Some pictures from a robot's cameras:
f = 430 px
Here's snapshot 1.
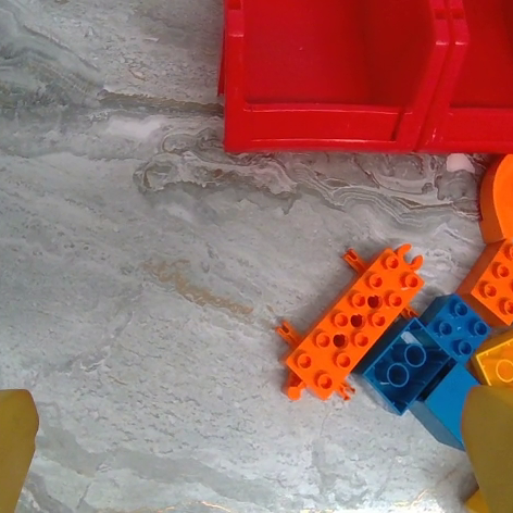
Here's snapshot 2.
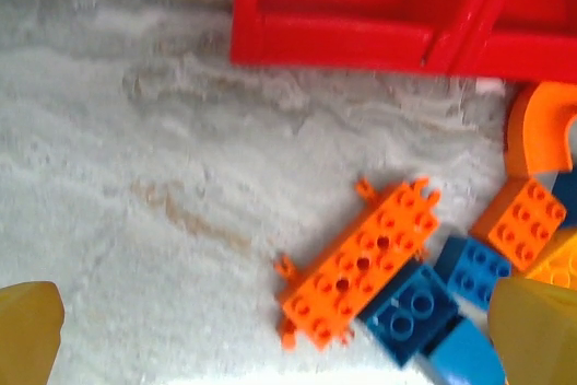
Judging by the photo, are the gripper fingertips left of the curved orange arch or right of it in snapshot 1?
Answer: left
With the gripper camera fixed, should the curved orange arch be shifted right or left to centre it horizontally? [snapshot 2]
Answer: left
